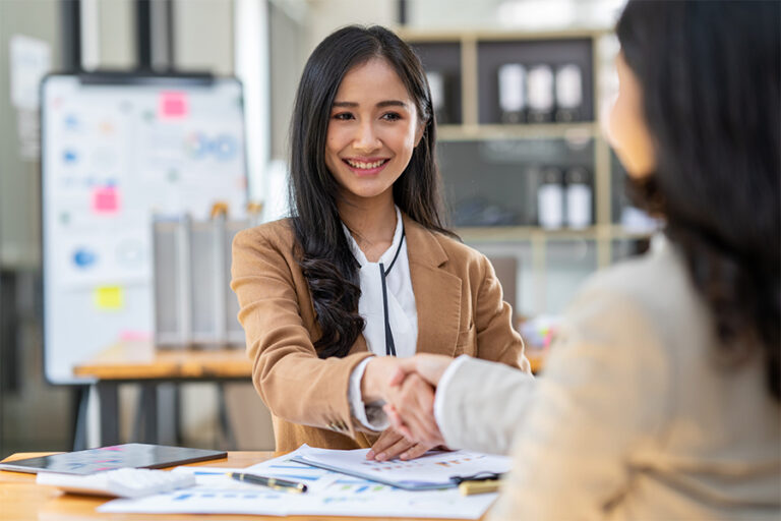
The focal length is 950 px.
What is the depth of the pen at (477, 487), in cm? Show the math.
Edge pixels: (458, 489), (501, 485)
Actual size across the view ≈ 5.5 cm
Size in the image = √((501 - 458)² + (489 - 485)²) = 43 px
Depth = focal length × actual size / size in the image = 950 × 5.5 / 43 = 121.5 cm
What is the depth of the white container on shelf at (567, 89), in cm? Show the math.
Edge pixels: (569, 63), (569, 122)
Actual size across the view ≈ 35.4 cm
Size in the image = 122 - 63 = 59 px
Depth = focal length × actual size / size in the image = 950 × 35.4 / 59 = 570.0 cm
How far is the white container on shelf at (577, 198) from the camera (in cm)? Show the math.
Edge pixels: (578, 166), (579, 229)
Actual size across the view ≈ 37.8 cm
Size in the image = √((579 - 578)² + (229 - 166)²) = 63 px
Depth = focal length × actual size / size in the image = 950 × 37.8 / 63 = 570.0 cm
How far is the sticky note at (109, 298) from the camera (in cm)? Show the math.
Edge pixels: (94, 297), (124, 297)
Actual size across the view ≈ 12.4 cm
Size in the image = 124 - 94 = 30 px
Depth = focal length × actual size / size in the image = 950 × 12.4 / 30 = 392.7 cm
